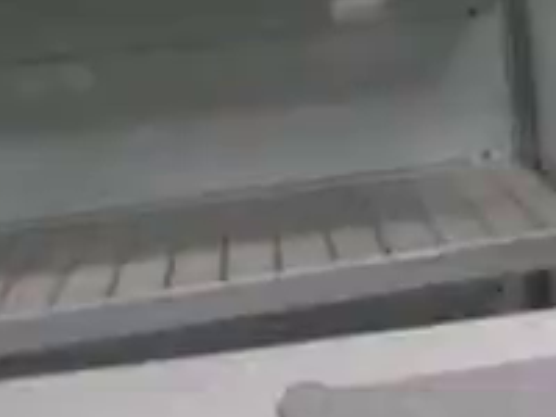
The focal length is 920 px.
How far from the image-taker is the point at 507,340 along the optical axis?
553 mm

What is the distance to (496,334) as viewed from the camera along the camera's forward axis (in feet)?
1.85

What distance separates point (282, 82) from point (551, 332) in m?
0.80

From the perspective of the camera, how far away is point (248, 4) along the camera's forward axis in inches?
50.41

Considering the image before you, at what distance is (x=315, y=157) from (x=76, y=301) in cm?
46.3

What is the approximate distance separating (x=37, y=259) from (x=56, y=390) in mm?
589

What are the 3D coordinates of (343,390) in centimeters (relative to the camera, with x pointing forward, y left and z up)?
(52.2, -3.8, -10.4)

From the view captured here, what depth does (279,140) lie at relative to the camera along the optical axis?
131.7 cm

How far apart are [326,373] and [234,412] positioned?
6.4 cm

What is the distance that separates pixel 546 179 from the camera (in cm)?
119.6

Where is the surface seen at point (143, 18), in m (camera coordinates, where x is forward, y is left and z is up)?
(1.283, 0.168, 0.246)

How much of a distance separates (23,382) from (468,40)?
0.88 metres

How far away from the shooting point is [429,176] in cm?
125.7

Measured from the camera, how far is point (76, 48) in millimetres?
1288

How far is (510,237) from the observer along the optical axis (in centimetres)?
95.3

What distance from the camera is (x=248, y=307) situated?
953 mm

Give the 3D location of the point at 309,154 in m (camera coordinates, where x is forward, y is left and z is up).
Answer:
(1.323, -0.050, 0.075)

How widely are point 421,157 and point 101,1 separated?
0.47m
